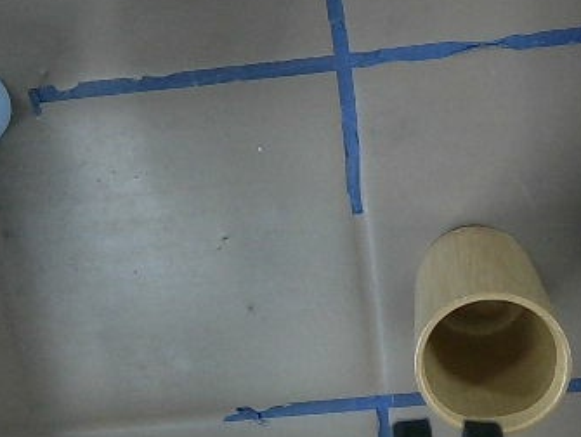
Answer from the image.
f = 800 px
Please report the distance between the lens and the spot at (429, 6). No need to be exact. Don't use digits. nineteen inches
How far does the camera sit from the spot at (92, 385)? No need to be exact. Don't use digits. twenty-four inches
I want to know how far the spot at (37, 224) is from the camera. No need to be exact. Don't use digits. twenty-two inches
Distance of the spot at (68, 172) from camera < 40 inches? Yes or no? yes
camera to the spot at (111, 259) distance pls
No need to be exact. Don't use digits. twenty-two inches
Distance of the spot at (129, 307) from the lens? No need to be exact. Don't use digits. twenty-three inches
